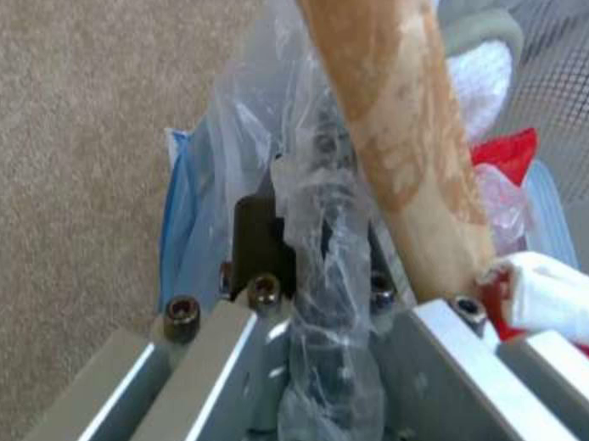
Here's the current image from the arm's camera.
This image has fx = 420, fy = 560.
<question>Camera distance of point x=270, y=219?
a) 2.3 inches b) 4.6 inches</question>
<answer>b)</answer>
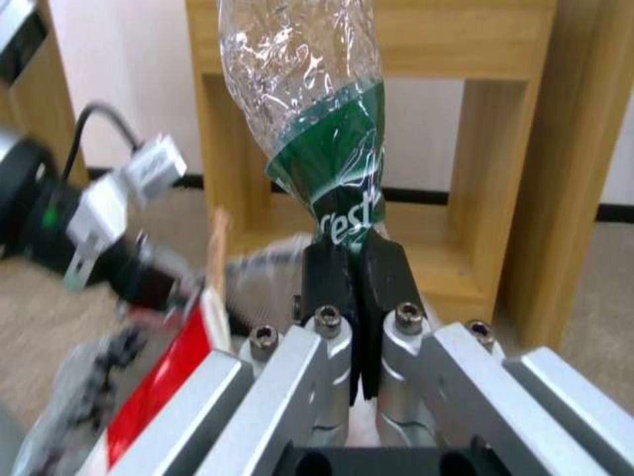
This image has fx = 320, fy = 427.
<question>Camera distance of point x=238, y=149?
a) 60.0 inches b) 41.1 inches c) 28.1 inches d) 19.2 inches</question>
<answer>c)</answer>
